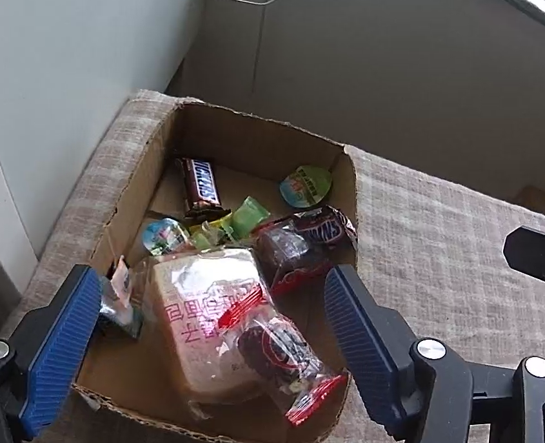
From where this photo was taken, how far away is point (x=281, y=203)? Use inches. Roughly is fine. ~15in
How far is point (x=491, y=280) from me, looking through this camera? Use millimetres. ~403mm
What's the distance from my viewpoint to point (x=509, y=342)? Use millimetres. ~363mm
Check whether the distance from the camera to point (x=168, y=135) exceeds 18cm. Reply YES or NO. YES
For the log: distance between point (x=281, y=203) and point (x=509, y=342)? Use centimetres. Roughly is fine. ~30cm
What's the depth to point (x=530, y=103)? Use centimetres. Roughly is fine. ~76cm
